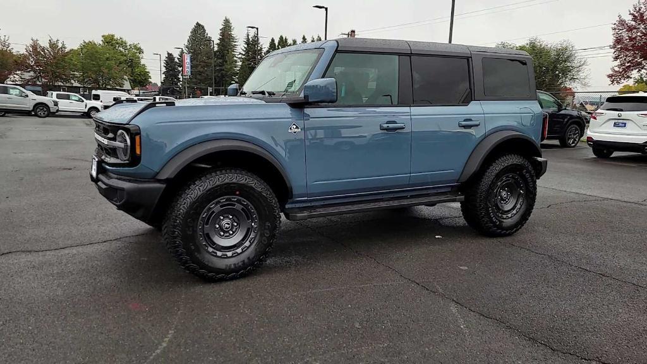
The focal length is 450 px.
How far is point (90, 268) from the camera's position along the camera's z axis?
376 centimetres

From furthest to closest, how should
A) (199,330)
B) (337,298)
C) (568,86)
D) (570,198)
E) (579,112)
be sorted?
(568,86), (579,112), (570,198), (337,298), (199,330)

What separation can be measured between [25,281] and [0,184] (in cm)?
456

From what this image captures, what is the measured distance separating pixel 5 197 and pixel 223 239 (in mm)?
4432

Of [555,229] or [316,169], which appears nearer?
[316,169]

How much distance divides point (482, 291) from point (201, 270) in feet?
7.12

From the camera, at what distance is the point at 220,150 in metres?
3.41

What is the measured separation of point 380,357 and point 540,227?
11.9ft

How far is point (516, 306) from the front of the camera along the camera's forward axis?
3.23 meters

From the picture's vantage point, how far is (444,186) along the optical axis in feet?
15.2

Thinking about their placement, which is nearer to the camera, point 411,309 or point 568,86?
point 411,309

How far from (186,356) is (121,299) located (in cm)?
96

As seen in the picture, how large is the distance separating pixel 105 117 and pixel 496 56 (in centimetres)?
393

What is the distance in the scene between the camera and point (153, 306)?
3115 mm

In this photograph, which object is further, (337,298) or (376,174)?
(376,174)

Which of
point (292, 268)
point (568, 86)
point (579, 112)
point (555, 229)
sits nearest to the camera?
point (292, 268)

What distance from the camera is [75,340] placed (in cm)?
265

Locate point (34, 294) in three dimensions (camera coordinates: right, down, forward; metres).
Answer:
(-2.08, 0.81, 3.24)

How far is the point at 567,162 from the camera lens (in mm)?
11523

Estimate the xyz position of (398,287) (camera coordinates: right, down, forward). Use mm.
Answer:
(586, 828, 3525)

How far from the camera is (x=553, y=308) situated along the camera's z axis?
10.6 feet

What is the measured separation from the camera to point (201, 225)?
3.45 m

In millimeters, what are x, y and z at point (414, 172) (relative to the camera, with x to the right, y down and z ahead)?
(878, -89, 4363)
